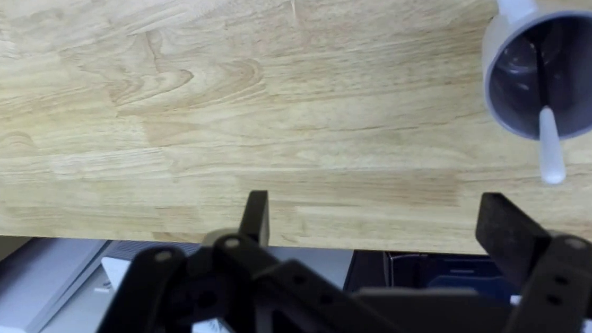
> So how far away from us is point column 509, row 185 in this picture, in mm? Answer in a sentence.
In camera coordinates, point column 509, row 185 has a depth of 422 mm.
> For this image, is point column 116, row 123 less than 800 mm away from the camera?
Yes
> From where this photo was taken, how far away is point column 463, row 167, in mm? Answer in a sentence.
From where the picture was taken, point column 463, row 167 is about 429 mm away.
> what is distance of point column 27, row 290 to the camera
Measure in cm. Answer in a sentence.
Looking through the camera, point column 27, row 290 is about 142.8 cm away.
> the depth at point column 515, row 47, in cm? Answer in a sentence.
In camera coordinates, point column 515, row 47 has a depth of 33.8 cm.
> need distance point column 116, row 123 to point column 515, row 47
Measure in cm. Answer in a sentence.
Between point column 116, row 123 and point column 515, row 47, the distance is 50.7 cm.
